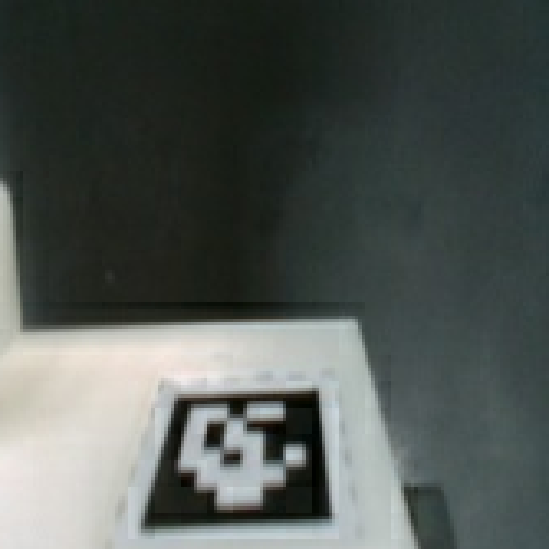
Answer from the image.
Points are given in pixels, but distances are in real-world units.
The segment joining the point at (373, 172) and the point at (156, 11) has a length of two inches.
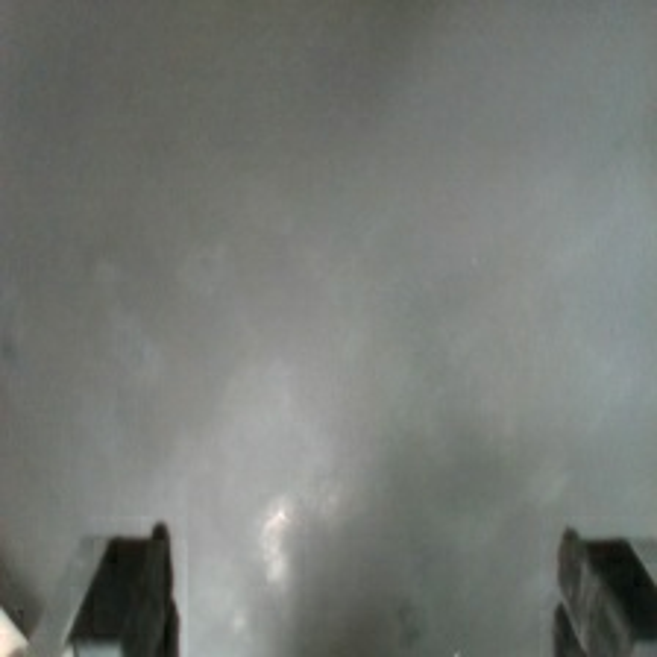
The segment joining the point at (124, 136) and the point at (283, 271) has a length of two inches.
